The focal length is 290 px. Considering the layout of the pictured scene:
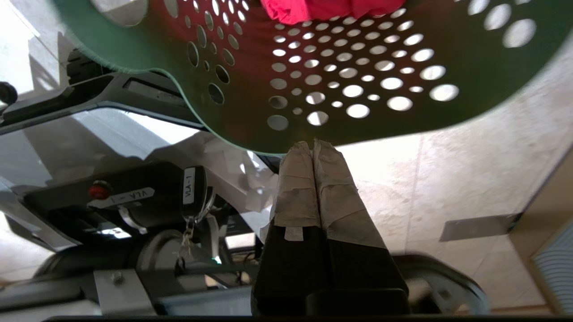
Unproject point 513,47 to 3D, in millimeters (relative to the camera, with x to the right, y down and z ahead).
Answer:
(176, -88, 220)

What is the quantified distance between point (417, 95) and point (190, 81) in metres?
0.211

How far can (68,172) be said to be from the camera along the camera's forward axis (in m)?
0.421

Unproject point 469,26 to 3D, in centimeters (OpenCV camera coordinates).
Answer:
(16.3, -12.1, 25.4)

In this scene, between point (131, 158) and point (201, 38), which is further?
point (131, 158)

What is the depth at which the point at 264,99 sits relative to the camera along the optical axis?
0.307 m

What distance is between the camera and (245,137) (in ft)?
0.896

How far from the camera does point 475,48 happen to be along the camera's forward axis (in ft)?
0.820

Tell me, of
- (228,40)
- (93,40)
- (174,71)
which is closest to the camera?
(93,40)

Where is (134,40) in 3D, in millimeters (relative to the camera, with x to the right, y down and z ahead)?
(-95, -76, 179)

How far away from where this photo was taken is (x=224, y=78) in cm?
29.4

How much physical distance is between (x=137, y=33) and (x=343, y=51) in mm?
224

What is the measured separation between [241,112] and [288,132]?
51mm

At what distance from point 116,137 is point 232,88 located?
0.628ft

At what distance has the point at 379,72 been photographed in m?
0.306

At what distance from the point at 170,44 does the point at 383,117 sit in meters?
0.197

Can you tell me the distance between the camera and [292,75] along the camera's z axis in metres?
0.324

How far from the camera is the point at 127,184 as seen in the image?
0.432 meters

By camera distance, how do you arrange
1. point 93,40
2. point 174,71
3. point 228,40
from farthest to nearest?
point 228,40 > point 174,71 > point 93,40

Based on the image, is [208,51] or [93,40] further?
[208,51]

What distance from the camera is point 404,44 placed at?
31.0 centimetres

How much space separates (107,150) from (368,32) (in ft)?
1.220

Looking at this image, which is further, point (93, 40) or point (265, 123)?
point (265, 123)
